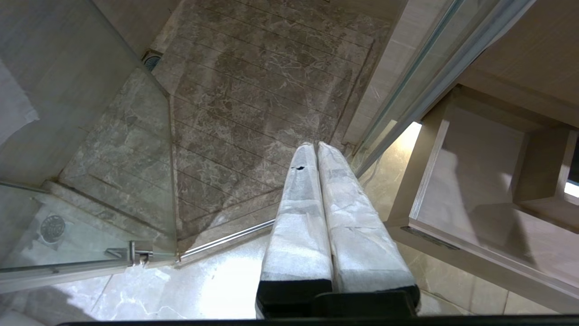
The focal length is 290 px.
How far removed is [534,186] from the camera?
675 mm

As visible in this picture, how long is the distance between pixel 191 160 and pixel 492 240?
85.8cm

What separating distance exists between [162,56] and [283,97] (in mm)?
444

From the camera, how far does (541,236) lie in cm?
73.8

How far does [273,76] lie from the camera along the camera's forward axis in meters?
1.029

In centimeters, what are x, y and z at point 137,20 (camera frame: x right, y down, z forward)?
(-48.3, -46.8, 95.0)

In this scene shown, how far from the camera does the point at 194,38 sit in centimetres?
105.3

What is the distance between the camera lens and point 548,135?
2.273ft

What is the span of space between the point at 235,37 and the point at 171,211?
25.53 inches

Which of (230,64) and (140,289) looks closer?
(140,289)

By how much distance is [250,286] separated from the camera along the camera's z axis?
86.9cm

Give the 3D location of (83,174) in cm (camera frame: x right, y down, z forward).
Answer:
(-35.9, 1.4, 52.1)

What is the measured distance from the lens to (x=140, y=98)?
0.777 metres

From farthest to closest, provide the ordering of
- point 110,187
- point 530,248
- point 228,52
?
1. point 228,52
2. point 530,248
3. point 110,187

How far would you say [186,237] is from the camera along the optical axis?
86.9cm

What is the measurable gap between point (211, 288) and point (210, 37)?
83.8 cm

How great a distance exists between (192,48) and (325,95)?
0.492m

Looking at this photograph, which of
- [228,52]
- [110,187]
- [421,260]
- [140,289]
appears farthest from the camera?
[228,52]

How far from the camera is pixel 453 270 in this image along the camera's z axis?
0.941m

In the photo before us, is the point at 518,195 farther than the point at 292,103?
No

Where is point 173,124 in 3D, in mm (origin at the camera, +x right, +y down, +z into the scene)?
(-374, -137, 960)

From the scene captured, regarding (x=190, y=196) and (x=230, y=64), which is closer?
(x=190, y=196)

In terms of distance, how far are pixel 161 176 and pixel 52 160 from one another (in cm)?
36.2
